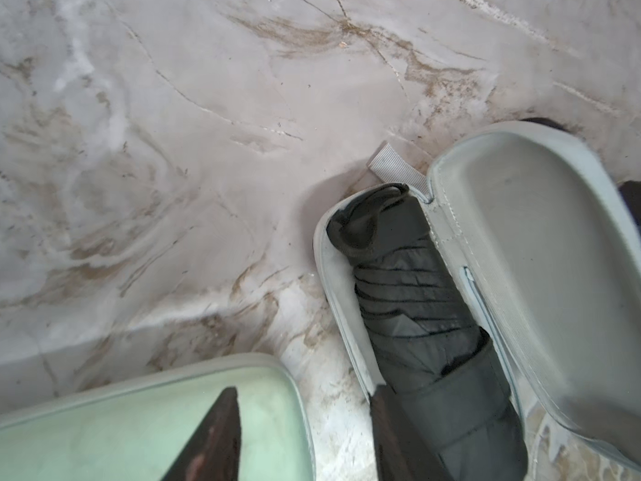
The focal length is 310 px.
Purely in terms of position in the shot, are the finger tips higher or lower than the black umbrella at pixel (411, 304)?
lower
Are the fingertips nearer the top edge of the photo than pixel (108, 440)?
yes
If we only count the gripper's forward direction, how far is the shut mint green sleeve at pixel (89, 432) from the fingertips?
17 millimetres
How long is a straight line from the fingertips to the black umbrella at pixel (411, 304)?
89 millimetres
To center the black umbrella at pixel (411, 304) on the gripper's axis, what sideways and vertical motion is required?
55 millimetres to the right and 21 millimetres down
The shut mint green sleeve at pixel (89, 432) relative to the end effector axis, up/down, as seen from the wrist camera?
43 millimetres down
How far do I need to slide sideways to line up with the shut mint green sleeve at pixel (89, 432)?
93 millimetres to the left
